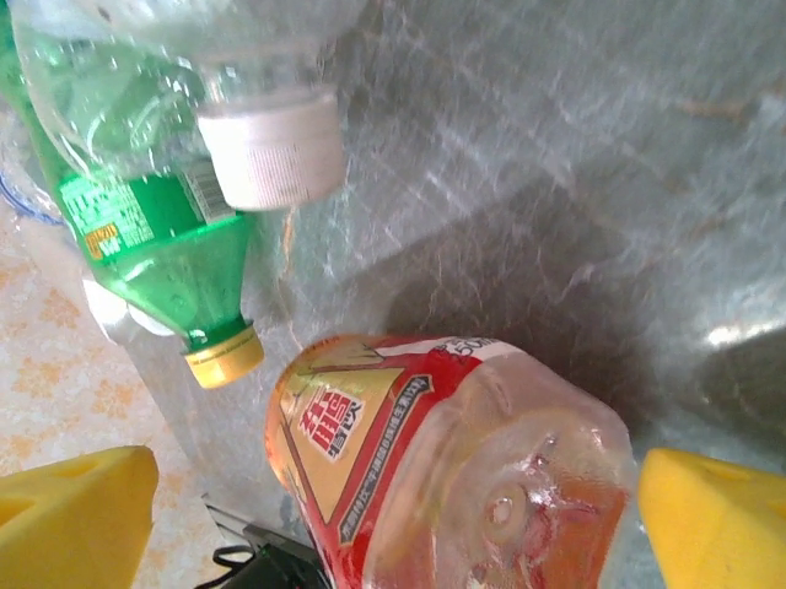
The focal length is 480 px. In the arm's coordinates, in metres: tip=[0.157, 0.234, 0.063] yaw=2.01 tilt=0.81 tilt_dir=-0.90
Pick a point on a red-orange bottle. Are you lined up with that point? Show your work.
Red-orange bottle: at (453, 466)
Where the gripper would land if it went straight down: (399, 470)
Error right in the picture ≈ 0.010 m
Error up in the picture ≈ 0.009 m
Picture right, in the arm's axes = (cos(yaw), sin(yaw)) = (cos(2.01), sin(2.01)) = (-0.425, 0.905)
Picture up, in the arm's axes = (-sin(yaw), cos(yaw)) = (-0.905, -0.425)
Move = error right × picture right + error up × picture up = 0.010 × (-0.425, 0.905) + 0.009 × (-0.905, -0.425) = (-0.012, 0.005) m
Target = tip + move = (0.157, 0.234) + (-0.012, 0.005) = (0.145, 0.239) m
Distance to move = √((-0.012)² + 0.005²) = 0.013 m
Lined up (within 0.02 m)? 0.013 < 0.02, so yes
